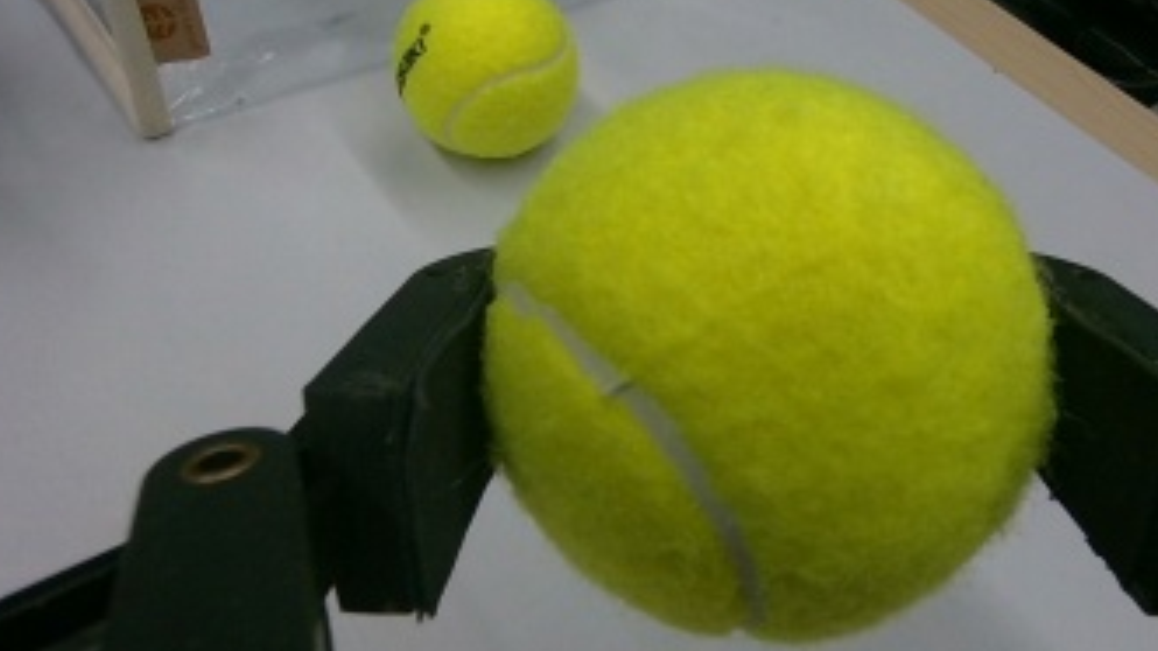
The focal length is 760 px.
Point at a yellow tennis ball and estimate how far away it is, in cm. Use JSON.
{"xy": [767, 351], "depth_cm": 6.8}
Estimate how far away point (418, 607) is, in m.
0.07
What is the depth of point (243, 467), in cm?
6.4
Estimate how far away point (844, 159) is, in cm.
7.3
